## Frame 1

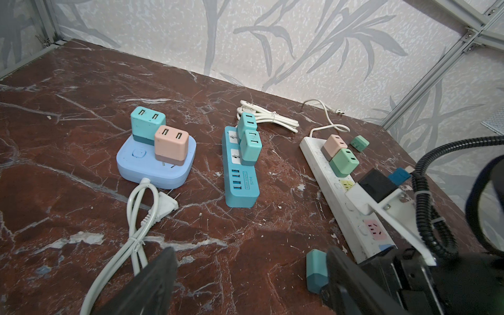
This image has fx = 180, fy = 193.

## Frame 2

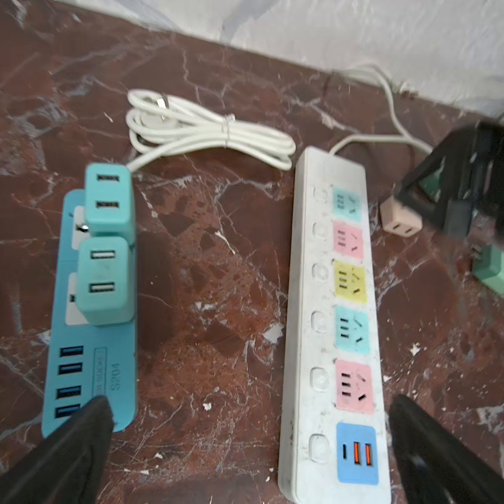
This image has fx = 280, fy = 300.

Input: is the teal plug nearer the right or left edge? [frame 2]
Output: right
